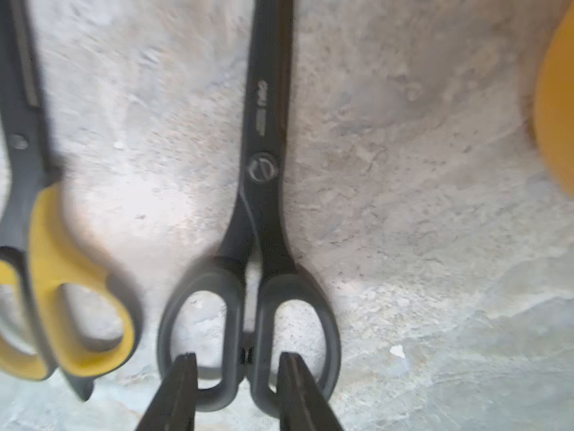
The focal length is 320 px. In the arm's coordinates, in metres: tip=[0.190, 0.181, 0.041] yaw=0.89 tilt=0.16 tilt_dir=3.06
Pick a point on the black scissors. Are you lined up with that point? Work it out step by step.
Black scissors: at (265, 171)
Spot straight below the gripper: (250, 296)
Gap right in the image: about 0.004 m
Gap up in the image: about 0.044 m
Image right, in the arm's axes = (cos(yaw), sin(yaw)) = (cos(0.89), sin(0.89)) = (0.629, 0.777)
Image up, in the arm's axes = (-sin(yaw), cos(yaw)) = (-0.777, 0.629)
Move = gap right * image right + gap up * image up = 0.004 * (0.629, 0.777) + 0.044 * (-0.777, 0.629) = (-0.032, 0.031) m
Goal = tip + move = (0.190, 0.181) + (-0.032, 0.031) = (0.158, 0.212) m
Length of the move = sqrt((-0.032)^2 + 0.031^2) = 0.045 m
Lined up (within 0.02 m)? 0.045 >= 0.02, so no
